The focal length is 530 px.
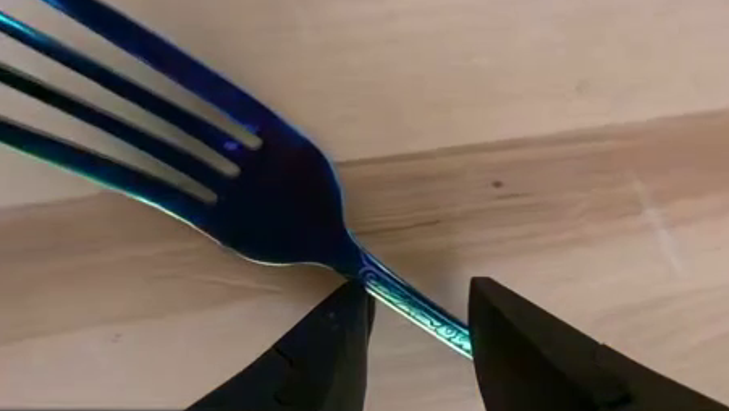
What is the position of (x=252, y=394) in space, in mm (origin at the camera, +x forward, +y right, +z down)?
(60, -13, 22)

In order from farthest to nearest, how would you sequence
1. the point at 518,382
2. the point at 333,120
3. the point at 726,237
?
1. the point at 726,237
2. the point at 333,120
3. the point at 518,382

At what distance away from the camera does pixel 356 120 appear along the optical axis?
0.096 meters

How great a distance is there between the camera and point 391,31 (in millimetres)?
91

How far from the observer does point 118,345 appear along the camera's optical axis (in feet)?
0.334

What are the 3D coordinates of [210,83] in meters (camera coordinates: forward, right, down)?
(0.088, -0.026, -0.020)

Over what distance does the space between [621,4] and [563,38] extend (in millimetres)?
13

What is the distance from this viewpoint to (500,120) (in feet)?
0.335

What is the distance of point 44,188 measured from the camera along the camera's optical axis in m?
0.088

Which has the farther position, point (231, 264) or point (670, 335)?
point (670, 335)

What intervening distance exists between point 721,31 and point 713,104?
0.60 inches

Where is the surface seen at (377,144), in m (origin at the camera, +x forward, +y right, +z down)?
(0.098, 0.002, -0.011)

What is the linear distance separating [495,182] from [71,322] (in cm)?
8.7

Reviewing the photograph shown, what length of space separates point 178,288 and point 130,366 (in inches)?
0.80

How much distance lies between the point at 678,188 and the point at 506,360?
2.79 inches

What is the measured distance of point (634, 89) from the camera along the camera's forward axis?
0.349 feet

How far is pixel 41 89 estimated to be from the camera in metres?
0.085

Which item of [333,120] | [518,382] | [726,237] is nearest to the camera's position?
[518,382]

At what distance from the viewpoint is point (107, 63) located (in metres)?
0.089

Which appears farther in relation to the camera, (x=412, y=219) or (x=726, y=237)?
(x=726, y=237)

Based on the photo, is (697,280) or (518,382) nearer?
(518,382)

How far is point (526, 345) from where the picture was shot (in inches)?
2.84

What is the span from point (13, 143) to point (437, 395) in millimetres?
102
